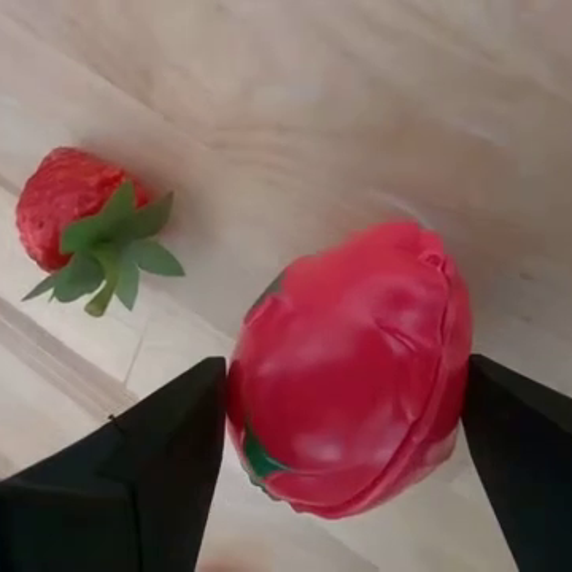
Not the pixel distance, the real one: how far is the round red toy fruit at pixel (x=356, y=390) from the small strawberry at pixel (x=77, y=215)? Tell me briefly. Around 7.5 cm.
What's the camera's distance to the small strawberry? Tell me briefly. Its depth is about 11.7 cm.
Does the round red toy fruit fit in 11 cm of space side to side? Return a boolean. true
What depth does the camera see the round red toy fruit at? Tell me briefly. About 8.9 cm from the camera.
